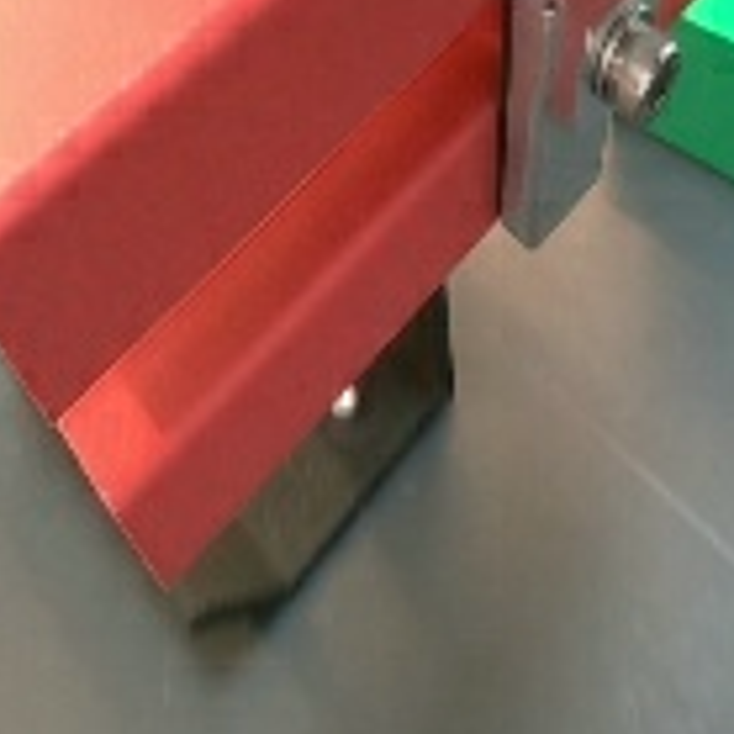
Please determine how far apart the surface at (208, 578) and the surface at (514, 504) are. about 9.8 cm
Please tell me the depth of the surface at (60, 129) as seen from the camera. about 8.3 cm
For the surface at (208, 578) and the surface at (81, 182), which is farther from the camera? the surface at (208, 578)
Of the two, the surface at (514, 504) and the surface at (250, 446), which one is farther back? the surface at (514, 504)
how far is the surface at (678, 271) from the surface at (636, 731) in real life about 13.0 cm
